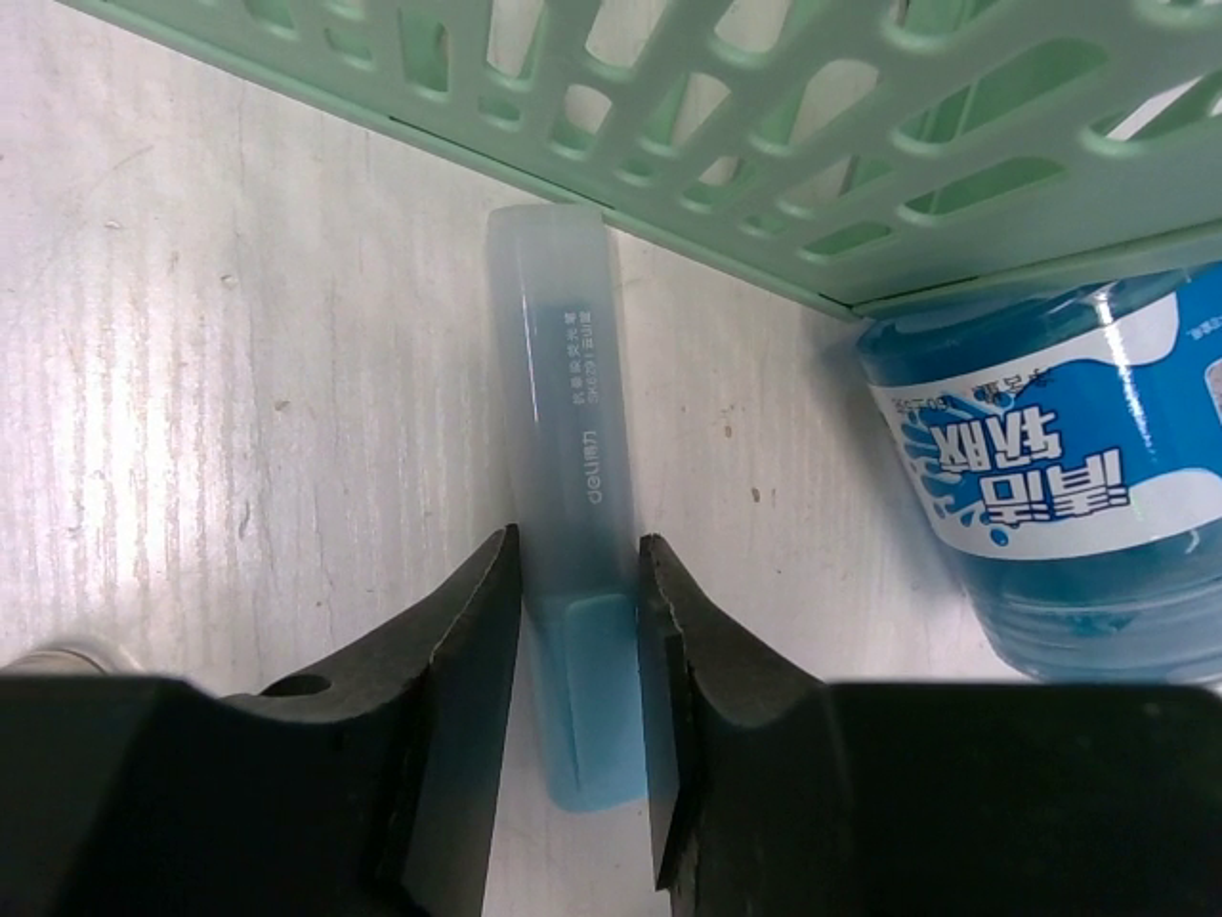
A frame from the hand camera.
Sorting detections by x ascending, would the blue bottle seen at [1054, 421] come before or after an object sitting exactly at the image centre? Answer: after
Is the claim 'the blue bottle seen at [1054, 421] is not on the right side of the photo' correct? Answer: no
